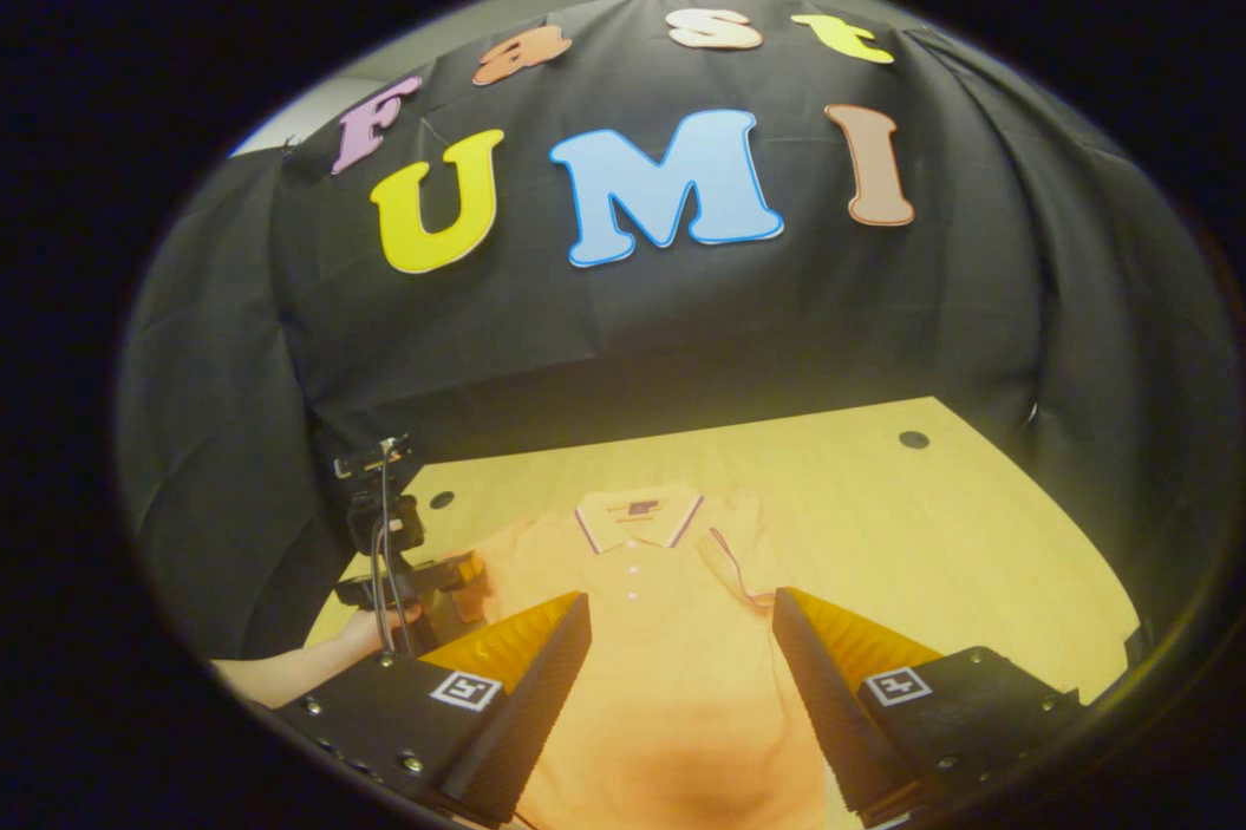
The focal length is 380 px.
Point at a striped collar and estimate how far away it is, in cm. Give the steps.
Location: (608, 511)
Opposite edges: (580, 525), (694, 514)
Size in the image = √((694 - 580)² + (525 - 514)²) = 115 px
Real size ≈ 15.2 cm
Distance = focal length · real size / size in the image = 380 · 15.2 / 115 = 50.2 cm
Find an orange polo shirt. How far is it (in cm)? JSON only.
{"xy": [686, 603], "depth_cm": 35.3}
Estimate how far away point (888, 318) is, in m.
0.60
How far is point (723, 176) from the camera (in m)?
0.48
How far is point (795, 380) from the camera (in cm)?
66.1
